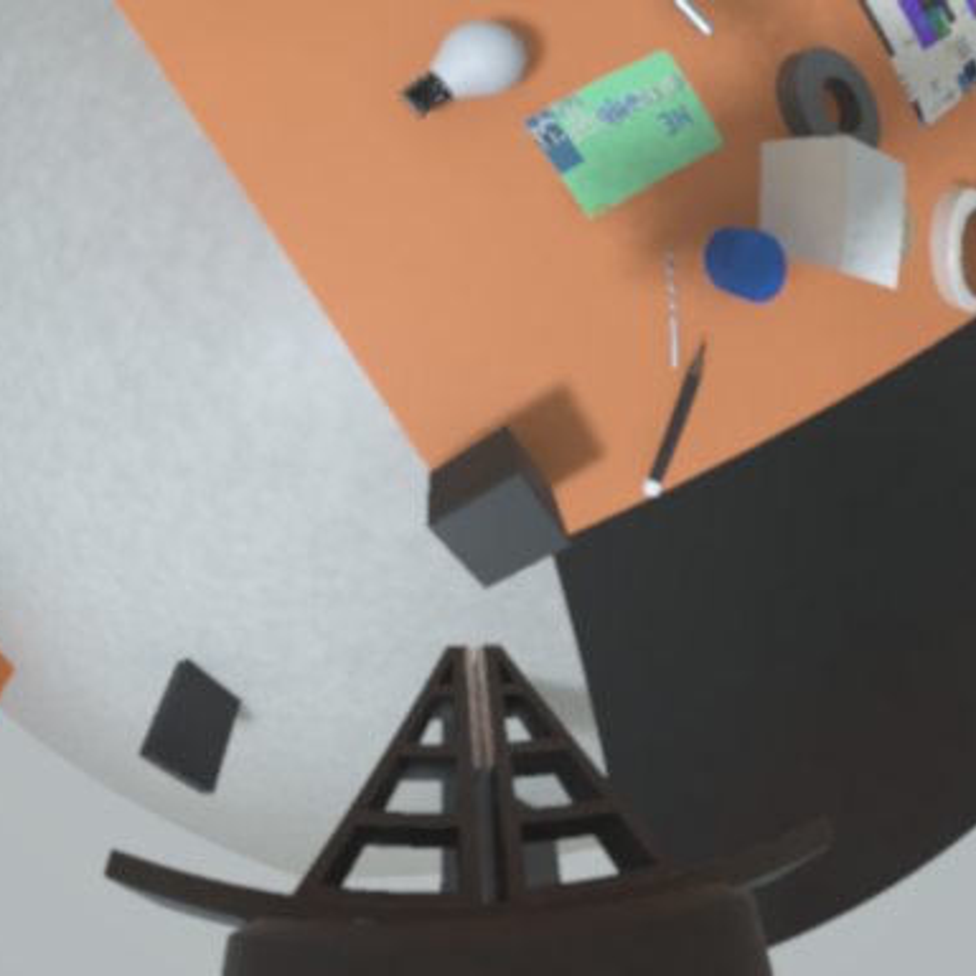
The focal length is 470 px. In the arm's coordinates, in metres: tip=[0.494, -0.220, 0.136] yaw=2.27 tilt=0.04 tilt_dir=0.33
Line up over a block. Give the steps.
Block: at (494, 509)
Spot straight below the gripper: (455, 408)
Error right in the image ≈ 0.017 m
Error up in the image ≈ -0.027 m
Image right, in the arm's axes = (cos(yaw), sin(yaw)) = (cos(2.27), sin(2.27)) = (-0.644, 0.765)
Image up, in the arm's axes = (-sin(yaw), cos(yaw)) = (-0.765, -0.644)
Move = error right · image right + error up · image up = 0.017 · (-0.644, 0.765) + (-0.027) · (-0.765, -0.644) = (0.010, 0.030) m
Goal = tip + move = (0.494, -0.220) + (0.010, 0.030) = (0.504, -0.190) m
Distance to move = √(0.010² + 0.030²) = 0.032 m
Lined up before moving (within 0.02 m)? 0.032 ≥ 0.02, so no
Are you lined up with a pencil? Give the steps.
Pencil: at (674, 425)
Spot straight below the gripper: (455, 408)
Error right in the image ≈ 0.117 m
Error up in the image ≈ -0.001 m
Image right, in the arm's axes = (cos(yaw), sin(yaw)) = (cos(2.27), sin(2.27)) = (-0.644, 0.765)
Image up, in the arm's axes = (-sin(yaw), cos(yaw)) = (-0.765, -0.644)
Move = error right · image right + error up · image up = 0.117 · (-0.644, 0.765) + (-0.001) · (-0.765, -0.644) = (-0.075, 0.090) m
Goal = tip + move = (0.494, -0.220) + (-0.075, 0.090) = (0.419, -0.130) m
Distance to move = √((-0.075)² + 0.090²) = 0.117 m
Lined up (within 0.02 m)? 0.117 ≥ 0.02, so no
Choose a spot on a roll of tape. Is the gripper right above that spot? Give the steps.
Roll of tape: at (804, 118)
Spot straight below the gripper: (455, 408)
Error right in the image ≈ 0.167 m
Error up in the image ≈ 0.175 m
Image right, in the arm's axes = (cos(yaw), sin(yaw)) = (cos(2.27), sin(2.27)) = (-0.644, 0.765)
Image up, in the arm's axes = (-sin(yaw), cos(yaw)) = (-0.765, -0.644)
Move = error right · image right + error up · image up = 0.167 · (-0.644, 0.765) + 0.175 · (-0.765, -0.644) = (-0.241, 0.015) m
Goal = tip + move = (0.494, -0.220) + (-0.241, 0.015) = (0.253, -0.205) m
Distance to move = √((-0.241)² + 0.015²) = 0.241 m
Lined up (within 0.02 m)? 0.241 ≥ 0.02, so no
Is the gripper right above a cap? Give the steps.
Cap: at (745, 263)
Spot straight below the gripper: (455, 408)
Error right in the image ≈ 0.129 m
Error up in the image ≈ 0.090 m
Image right, in the arm's axes = (cos(yaw), sin(yaw)) = (cos(2.27), sin(2.27)) = (-0.644, 0.765)
Image up, in the arm's axes = (-sin(yaw), cos(yaw)) = (-0.765, -0.644)
Move = error right · image right + error up · image up = 0.129 · (-0.644, 0.765) + 0.090 · (-0.765, -0.644) = (-0.152, 0.041) m
Goal = tip + move = (0.494, -0.220) + (-0.152, 0.041) = (0.342, -0.179) m
Distance to move = √((-0.152)² + 0.041²) = 0.157 m
Lined up (within 0.02 m)? 0.157 ≥ 0.02, so no
